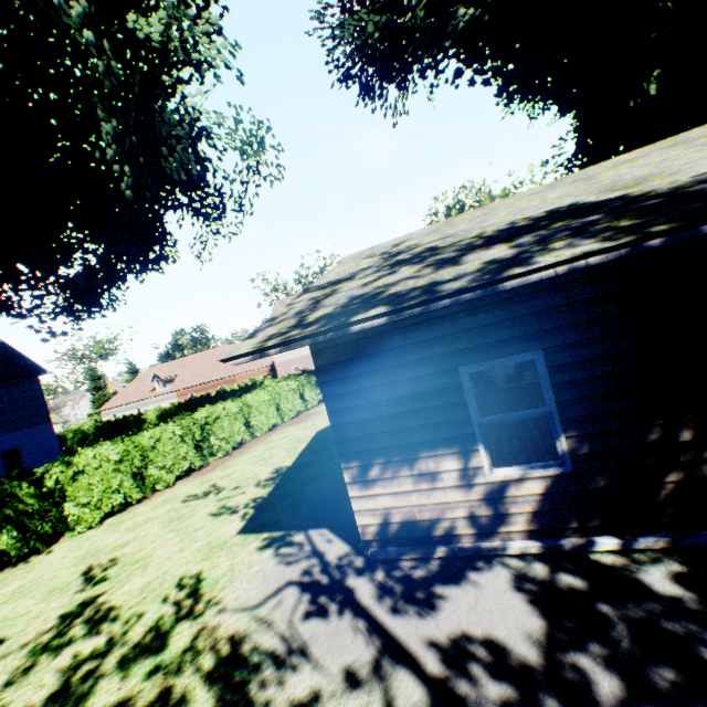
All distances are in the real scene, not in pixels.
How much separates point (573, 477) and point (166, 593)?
6792 mm

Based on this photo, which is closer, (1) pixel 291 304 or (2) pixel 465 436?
(2) pixel 465 436

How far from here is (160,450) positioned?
511 inches

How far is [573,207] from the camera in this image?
16.3ft

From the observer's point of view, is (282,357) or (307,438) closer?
(307,438)

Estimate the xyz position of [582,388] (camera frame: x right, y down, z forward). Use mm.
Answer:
(2817, 428, 4344)

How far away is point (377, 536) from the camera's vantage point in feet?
18.0

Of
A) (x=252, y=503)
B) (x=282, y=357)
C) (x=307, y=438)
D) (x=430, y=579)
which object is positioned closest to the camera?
(x=430, y=579)

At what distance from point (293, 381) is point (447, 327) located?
1751 centimetres

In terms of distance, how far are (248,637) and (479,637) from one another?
294 cm

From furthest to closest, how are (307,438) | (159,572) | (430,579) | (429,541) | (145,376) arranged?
1. (145,376)
2. (307,438)
3. (159,572)
4. (429,541)
5. (430,579)

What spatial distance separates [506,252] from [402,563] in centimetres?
457

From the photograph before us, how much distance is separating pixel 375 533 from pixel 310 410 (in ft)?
55.5

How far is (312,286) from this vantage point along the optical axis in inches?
290

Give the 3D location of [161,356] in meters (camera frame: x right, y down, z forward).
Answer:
(-33.63, 0.48, 62.03)

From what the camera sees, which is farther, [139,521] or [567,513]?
[139,521]

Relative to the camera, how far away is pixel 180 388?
46812mm

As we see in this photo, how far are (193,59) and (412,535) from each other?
1313 centimetres

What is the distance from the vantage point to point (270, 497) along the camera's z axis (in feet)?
30.6

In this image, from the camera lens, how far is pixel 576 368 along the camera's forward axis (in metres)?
4.34

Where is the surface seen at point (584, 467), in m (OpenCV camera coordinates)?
(2.90, 1.43, 4.43)

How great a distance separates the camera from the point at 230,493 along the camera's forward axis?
10.5 meters

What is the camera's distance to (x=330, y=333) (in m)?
4.01
